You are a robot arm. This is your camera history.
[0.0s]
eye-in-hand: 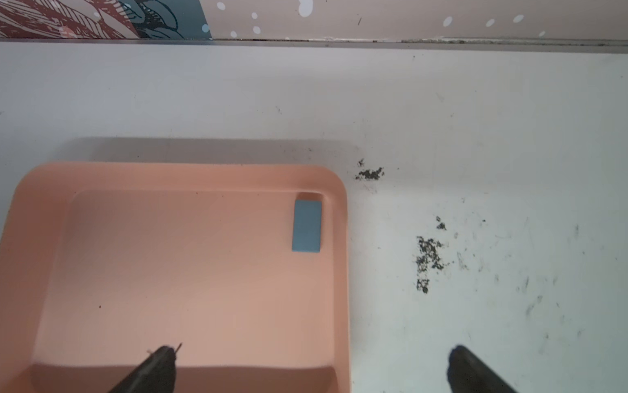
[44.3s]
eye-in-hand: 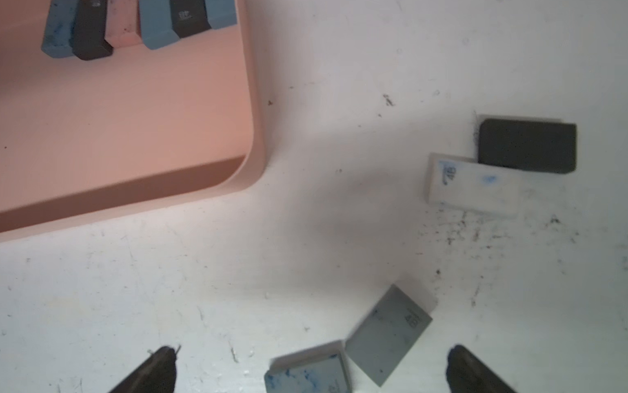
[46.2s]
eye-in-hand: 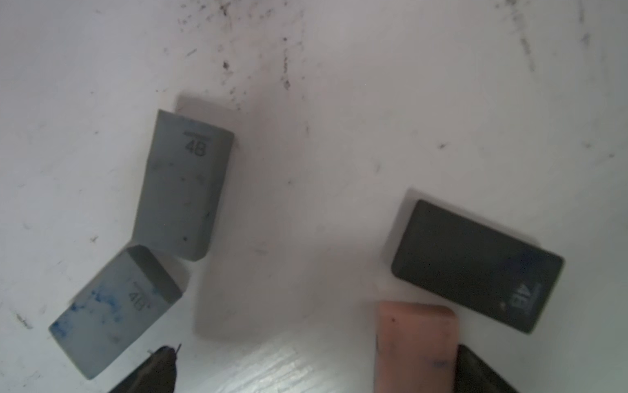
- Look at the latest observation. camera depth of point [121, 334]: 98 millimeters
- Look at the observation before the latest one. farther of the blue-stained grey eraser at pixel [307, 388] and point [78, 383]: point [78, 383]
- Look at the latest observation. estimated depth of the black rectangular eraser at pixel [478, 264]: 86 millimeters
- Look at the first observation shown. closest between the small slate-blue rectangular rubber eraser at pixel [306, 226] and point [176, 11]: the small slate-blue rectangular rubber eraser at pixel [306, 226]
